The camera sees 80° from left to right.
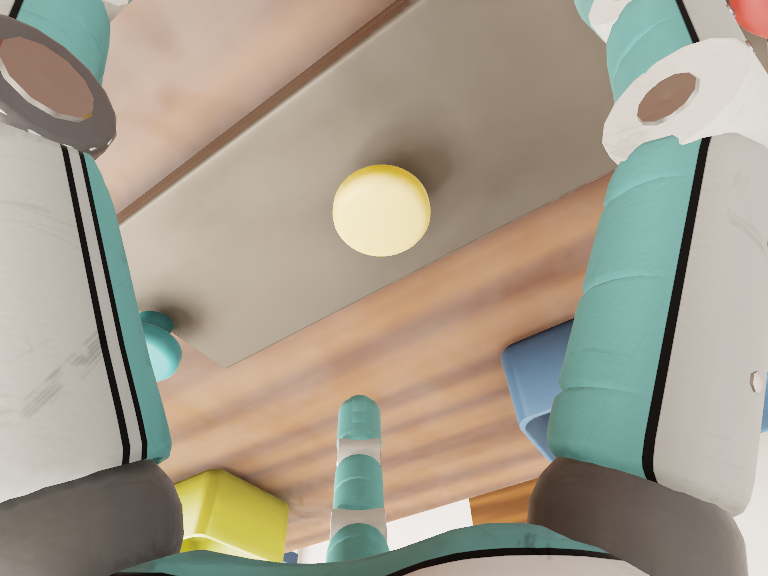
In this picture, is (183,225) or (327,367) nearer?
(183,225)

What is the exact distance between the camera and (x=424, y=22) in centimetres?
13.9

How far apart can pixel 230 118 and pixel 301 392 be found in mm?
177

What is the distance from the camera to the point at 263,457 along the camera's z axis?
1.141 feet

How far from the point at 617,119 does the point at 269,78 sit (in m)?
0.138

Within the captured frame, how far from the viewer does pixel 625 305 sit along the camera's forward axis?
0.157 ft

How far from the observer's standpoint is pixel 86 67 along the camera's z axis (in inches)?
2.38

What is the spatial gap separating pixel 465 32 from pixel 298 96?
56mm

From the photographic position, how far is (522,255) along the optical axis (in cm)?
22.6

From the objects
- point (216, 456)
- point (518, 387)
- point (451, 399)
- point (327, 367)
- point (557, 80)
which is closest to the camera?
point (557, 80)

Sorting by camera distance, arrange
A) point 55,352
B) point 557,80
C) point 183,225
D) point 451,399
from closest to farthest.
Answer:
point 55,352, point 557,80, point 183,225, point 451,399

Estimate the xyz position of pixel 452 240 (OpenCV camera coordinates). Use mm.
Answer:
(29, -20, 194)

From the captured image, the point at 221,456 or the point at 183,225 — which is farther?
the point at 221,456

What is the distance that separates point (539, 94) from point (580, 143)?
0.084ft

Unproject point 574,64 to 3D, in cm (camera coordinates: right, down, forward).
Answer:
(6.1, -7.2, 14.8)

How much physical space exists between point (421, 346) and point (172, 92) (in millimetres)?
176

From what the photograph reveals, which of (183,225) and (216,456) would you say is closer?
(183,225)

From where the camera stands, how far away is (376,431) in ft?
0.610

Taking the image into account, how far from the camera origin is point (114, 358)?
0.045 metres

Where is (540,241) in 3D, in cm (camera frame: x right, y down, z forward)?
(7.5, -2.2, 22.0)

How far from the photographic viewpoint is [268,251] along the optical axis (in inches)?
7.66

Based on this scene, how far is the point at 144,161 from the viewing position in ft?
0.615

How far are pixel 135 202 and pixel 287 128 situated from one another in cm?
8.0
